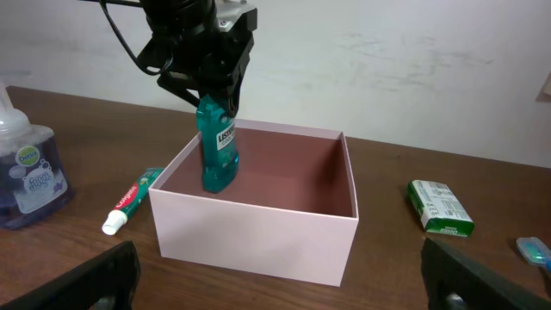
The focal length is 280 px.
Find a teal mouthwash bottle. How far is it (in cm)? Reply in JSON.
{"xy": [215, 123], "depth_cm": 33.6}
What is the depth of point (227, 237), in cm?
26.6
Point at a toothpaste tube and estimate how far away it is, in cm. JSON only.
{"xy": [125, 209], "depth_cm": 33.8}
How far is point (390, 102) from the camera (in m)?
0.565
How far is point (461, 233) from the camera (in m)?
0.353
